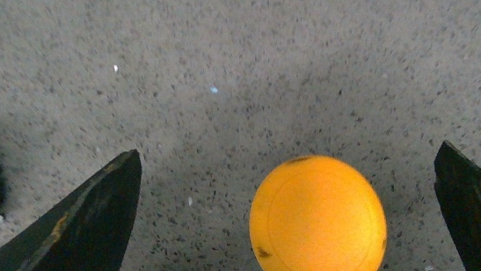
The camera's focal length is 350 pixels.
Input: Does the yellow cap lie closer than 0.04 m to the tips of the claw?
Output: yes
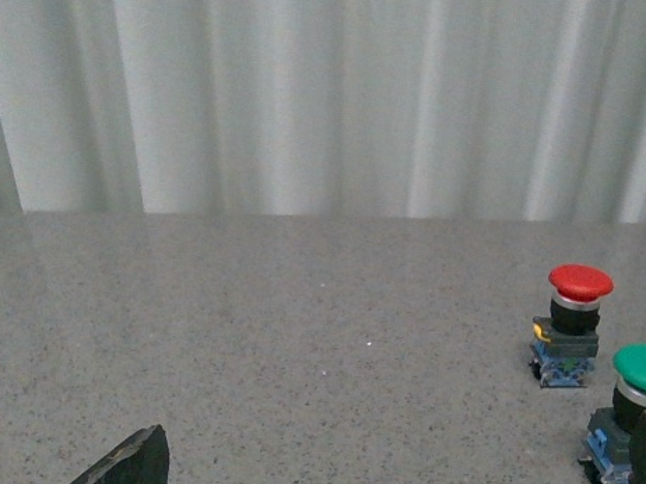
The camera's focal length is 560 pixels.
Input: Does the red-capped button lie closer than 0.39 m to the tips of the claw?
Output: yes
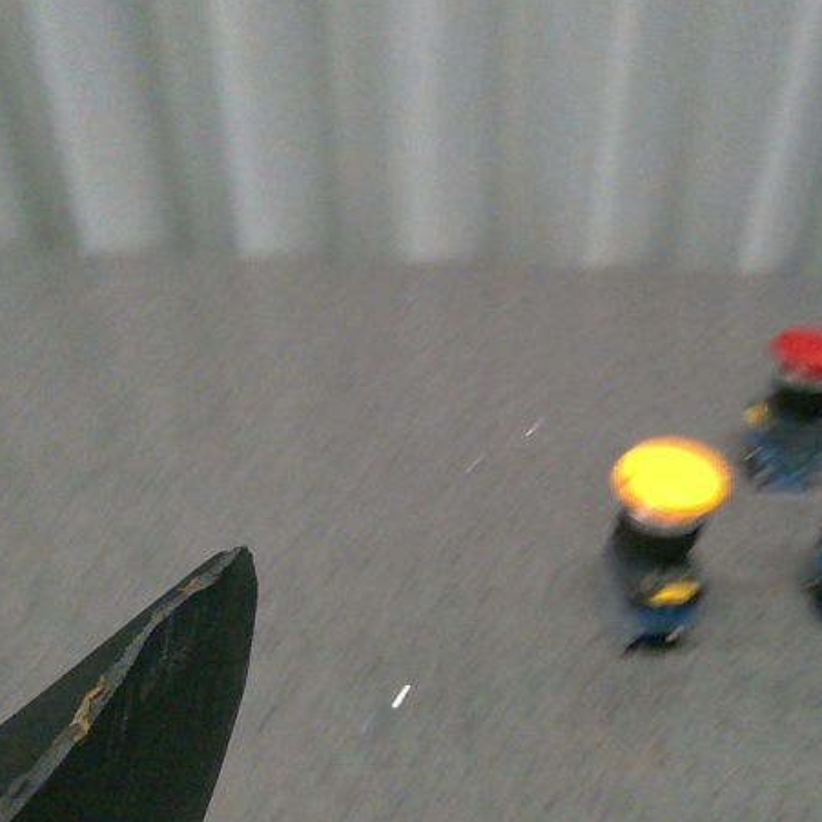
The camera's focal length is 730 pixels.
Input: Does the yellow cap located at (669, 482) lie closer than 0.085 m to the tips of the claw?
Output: no
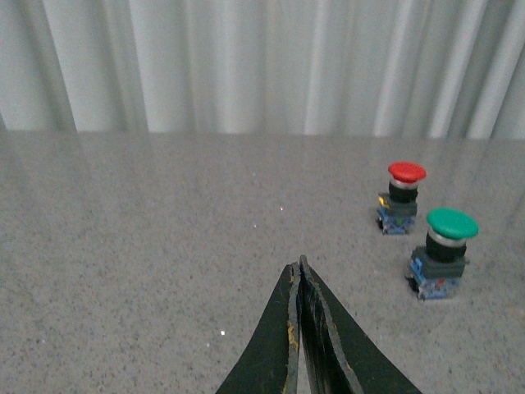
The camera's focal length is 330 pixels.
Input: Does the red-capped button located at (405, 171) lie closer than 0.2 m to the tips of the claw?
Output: no
